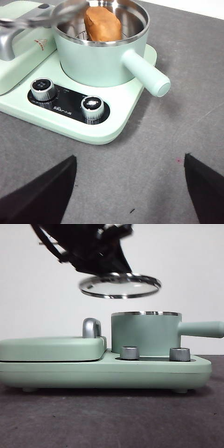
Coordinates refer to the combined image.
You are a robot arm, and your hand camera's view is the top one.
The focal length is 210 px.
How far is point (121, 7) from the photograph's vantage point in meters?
0.377

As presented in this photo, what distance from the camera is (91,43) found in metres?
0.295

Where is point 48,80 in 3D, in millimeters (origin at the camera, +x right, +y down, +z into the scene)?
(-99, -50, 339)

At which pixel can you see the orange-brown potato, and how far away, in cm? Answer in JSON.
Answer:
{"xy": [102, 25], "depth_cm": 33.9}

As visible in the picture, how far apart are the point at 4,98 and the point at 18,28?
109mm

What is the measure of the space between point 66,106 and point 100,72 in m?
0.075

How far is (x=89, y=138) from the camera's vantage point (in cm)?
30.3

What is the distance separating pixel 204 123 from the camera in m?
0.378

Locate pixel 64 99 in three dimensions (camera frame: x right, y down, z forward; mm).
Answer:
(-75, -20, 341)

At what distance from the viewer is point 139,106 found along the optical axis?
406 millimetres

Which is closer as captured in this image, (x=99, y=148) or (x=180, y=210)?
(x=180, y=210)

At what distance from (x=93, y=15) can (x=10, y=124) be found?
231 millimetres

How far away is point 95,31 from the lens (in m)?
0.350

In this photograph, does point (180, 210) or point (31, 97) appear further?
point (31, 97)

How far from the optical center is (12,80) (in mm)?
347

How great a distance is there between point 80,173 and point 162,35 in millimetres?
435

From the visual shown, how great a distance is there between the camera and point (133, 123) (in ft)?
1.245

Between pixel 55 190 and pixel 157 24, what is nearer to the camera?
pixel 55 190
